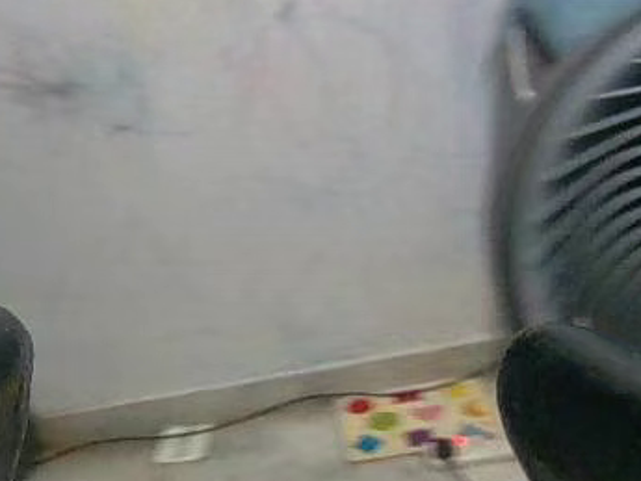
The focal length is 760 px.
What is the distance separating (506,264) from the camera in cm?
41.4

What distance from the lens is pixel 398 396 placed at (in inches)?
56.22

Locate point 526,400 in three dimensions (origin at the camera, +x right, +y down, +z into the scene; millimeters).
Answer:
(26, 20, 98)

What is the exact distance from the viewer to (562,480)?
0.089 m

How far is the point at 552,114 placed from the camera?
0.395m

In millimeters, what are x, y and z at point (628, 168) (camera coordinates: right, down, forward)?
(151, -35, 404)

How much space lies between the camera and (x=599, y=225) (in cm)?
41.0

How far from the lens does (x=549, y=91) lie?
1.308ft

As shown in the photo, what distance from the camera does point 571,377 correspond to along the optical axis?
8.8 centimetres

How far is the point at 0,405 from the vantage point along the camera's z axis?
81 millimetres

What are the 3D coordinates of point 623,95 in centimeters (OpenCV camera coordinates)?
(14.4, -6.9, 39.3)

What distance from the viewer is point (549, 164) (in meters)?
0.398
